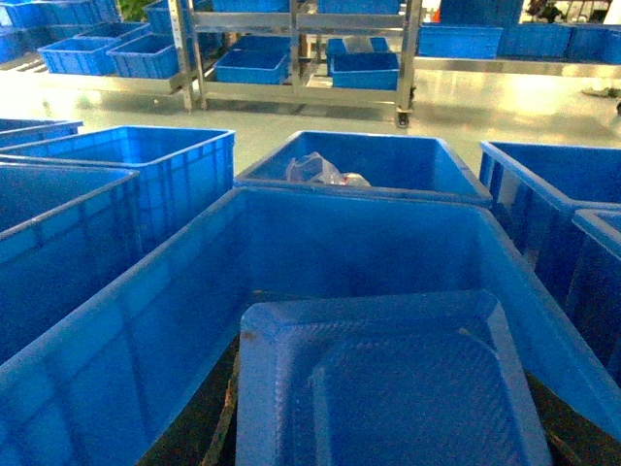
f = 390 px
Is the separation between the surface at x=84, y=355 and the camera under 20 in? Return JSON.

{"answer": true}

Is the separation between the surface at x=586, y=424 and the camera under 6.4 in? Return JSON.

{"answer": true}

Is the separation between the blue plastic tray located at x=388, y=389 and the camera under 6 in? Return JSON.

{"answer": true}

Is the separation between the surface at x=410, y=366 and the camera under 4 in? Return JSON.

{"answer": true}

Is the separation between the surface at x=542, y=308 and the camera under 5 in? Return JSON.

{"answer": false}

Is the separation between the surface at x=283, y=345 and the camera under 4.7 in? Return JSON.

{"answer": true}

